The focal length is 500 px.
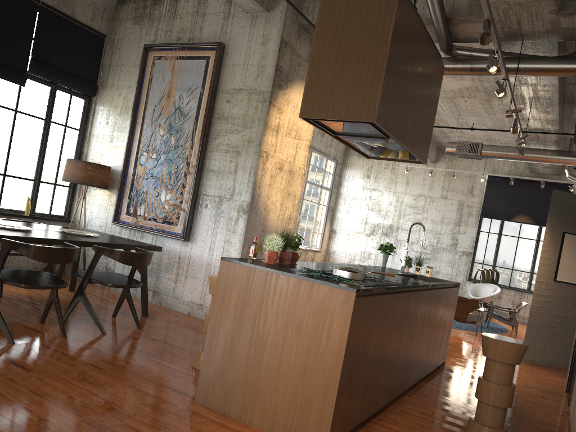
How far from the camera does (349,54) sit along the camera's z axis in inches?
153

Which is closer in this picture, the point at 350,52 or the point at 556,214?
the point at 350,52

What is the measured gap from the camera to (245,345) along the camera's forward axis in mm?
4058

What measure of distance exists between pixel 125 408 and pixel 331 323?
1.73m

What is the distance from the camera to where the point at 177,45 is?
8.04 metres

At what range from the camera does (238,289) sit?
4136mm

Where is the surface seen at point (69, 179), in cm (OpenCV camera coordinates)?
(-354, -86, 808)

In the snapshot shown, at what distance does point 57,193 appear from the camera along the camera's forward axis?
8.81m

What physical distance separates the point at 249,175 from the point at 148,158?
6.60 ft

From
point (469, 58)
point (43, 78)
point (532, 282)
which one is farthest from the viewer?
point (532, 282)

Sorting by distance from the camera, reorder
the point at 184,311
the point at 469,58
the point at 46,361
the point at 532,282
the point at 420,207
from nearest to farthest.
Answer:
the point at 46,361 < the point at 469,58 < the point at 184,311 < the point at 532,282 < the point at 420,207

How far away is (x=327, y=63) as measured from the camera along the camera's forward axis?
3970mm

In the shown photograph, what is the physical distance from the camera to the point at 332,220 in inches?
742

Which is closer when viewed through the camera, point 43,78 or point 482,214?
point 43,78

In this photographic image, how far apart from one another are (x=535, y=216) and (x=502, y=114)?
4.78 m

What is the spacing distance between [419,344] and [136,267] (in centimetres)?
365

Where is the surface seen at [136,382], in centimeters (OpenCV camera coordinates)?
(-135, 134, 445)

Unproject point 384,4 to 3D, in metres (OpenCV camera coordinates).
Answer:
(0.73, -1.73, 3.78)

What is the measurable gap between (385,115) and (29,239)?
3.94 metres

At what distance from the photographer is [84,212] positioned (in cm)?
849

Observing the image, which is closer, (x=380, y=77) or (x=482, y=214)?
(x=380, y=77)

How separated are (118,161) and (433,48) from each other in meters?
5.88

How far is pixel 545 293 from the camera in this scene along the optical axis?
8.90m
